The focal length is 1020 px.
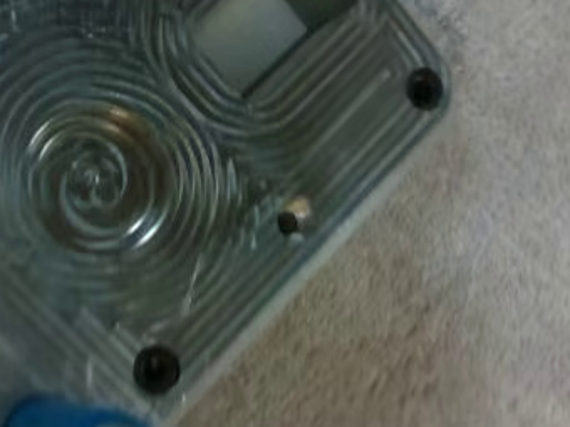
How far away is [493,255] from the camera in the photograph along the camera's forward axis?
0.32 metres

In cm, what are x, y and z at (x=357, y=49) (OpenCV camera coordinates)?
(1.7, -3.8, 24.0)

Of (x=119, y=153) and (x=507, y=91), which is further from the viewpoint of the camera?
(x=507, y=91)

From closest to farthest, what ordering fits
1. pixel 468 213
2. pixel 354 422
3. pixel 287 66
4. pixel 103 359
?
pixel 103 359
pixel 287 66
pixel 354 422
pixel 468 213

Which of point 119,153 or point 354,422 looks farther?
point 354,422

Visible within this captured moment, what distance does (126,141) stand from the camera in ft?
0.70

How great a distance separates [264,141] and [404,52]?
4.4 centimetres

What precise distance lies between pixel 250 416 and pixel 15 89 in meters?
0.12

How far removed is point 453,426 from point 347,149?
0.369ft

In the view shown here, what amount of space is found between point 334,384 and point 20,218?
0.404 ft

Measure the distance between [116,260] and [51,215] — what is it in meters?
0.02

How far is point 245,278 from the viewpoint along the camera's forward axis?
222mm

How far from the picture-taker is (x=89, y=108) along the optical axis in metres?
0.21

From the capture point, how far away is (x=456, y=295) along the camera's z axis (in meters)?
0.31

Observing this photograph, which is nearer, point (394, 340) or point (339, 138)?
point (339, 138)

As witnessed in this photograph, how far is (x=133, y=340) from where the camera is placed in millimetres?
209

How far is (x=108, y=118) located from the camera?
0.691 feet

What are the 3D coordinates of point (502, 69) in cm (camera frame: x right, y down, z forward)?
(6.8, -4.5, 33.0)

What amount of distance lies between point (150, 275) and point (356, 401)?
0.344 ft

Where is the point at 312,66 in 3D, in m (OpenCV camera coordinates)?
(0.006, -0.034, 0.234)

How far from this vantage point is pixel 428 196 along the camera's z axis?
313mm

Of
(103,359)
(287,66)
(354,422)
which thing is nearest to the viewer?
(103,359)

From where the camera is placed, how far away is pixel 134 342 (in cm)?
20.9
